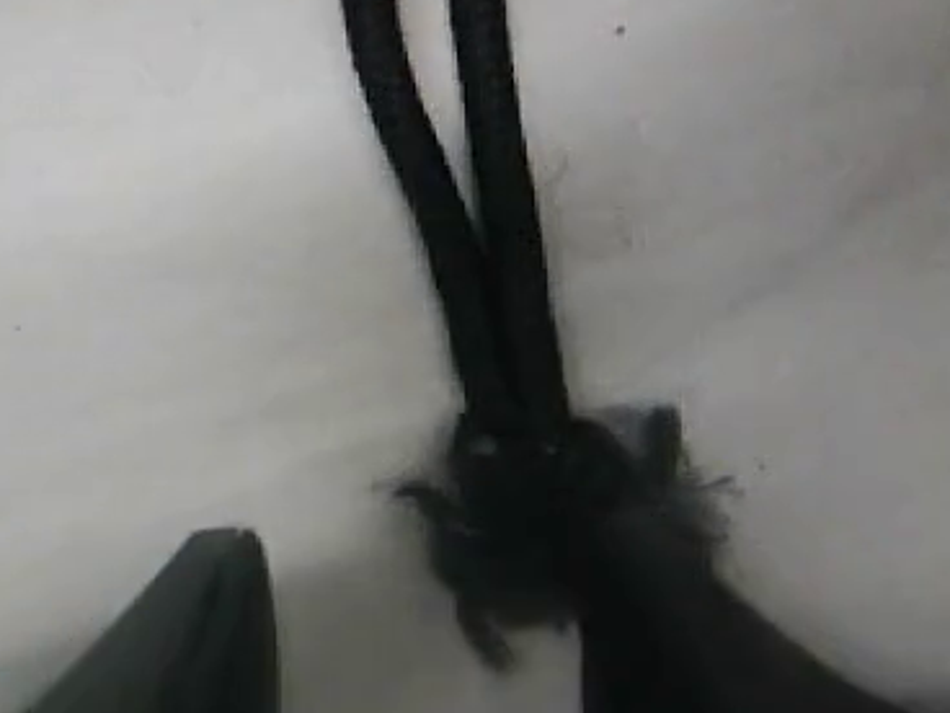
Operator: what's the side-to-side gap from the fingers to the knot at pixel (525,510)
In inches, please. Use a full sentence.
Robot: Relative to the jaws, the side-to-side position of the knot at pixel (525,510) is 0.5 inches to the right.
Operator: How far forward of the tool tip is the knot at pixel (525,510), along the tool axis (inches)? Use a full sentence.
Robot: The remaining forward travel before the fingers are even with the knot at pixel (525,510) is 1.8 inches.
